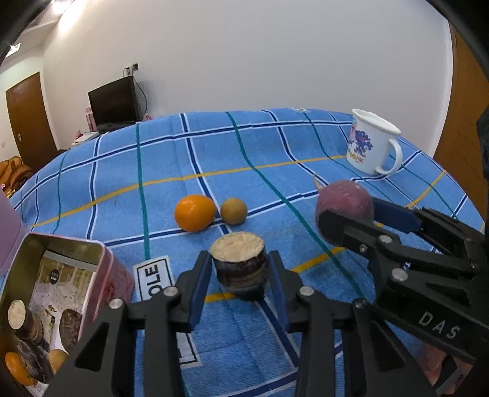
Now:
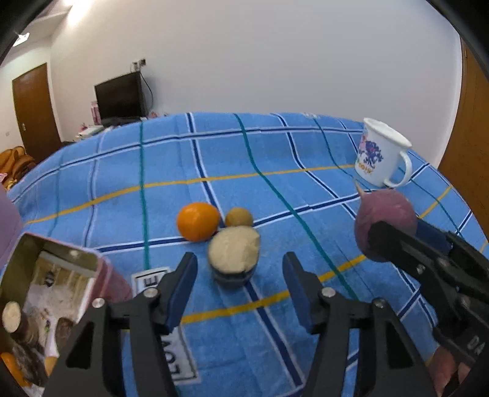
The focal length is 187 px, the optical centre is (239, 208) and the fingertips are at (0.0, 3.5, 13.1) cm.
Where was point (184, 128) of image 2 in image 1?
[178, 128]
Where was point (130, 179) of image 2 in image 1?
[128, 179]
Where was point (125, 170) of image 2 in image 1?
[123, 171]
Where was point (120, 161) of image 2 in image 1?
[118, 162]
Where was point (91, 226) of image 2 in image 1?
[93, 224]
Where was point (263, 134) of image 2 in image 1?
[254, 130]
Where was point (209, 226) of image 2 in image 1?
[205, 216]
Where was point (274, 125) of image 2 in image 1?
[265, 120]
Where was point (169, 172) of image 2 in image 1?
[166, 170]
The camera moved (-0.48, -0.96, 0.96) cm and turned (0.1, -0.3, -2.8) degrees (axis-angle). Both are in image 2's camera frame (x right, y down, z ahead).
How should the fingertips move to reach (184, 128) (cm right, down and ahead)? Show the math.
Same point in image 1: (178, 128)
Lens distortion: too large to triangulate
Estimated depth ≈ 25.5 cm
Right of the camera ≈ -8.3 cm
Down from the camera ≈ -12.2 cm
From the fingertips = (right, down, depth) - fingertips = (-8.3, -12.2, 25.5) - (0.0, 3.5, 13.1) = (-8.3, -15.7, 12.4) cm
Between the fingers? no
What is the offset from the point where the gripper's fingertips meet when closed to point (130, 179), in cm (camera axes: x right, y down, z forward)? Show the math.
Same point in image 1: (128, 179)
Lens distortion: too large to triangulate
Estimated depth ≈ 21.0 cm
Right of the camera ≈ -14.0 cm
Down from the camera ≈ -3.8 cm
From the fingertips = (right, down, depth) - fingertips = (-14.0, -3.8, 21.0) - (0.0, 3.5, 13.1) = (-14.0, -7.3, 7.9) cm
Between the fingers? no
